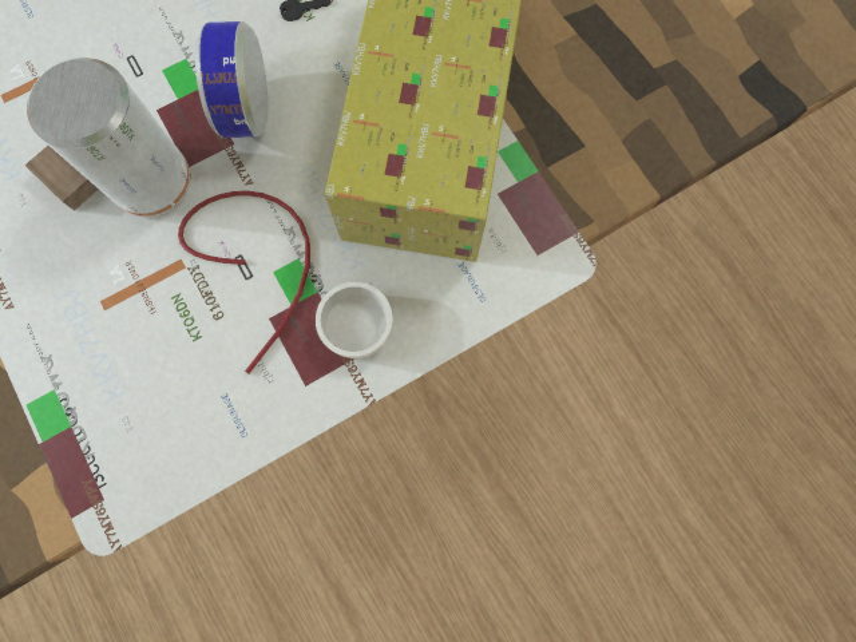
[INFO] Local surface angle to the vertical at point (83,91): 90 degrees
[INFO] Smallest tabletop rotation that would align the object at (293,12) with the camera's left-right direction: 15 degrees
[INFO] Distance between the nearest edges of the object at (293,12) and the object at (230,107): 5.6 centimetres
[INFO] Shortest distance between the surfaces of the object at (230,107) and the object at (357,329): 13.9 centimetres
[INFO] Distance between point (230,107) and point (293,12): 14.6 centimetres
